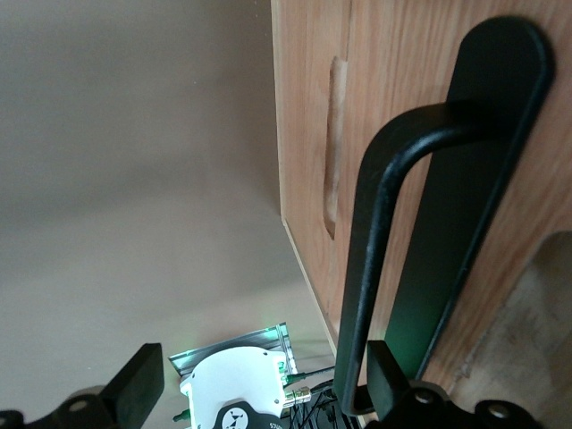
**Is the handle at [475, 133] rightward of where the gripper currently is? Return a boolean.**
True

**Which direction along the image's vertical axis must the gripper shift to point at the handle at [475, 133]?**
Head up to aim at the handle at [475, 133].

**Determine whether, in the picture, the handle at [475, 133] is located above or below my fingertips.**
In the picture, the handle at [475, 133] is above the fingertips.

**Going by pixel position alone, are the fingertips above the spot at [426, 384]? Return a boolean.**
True.

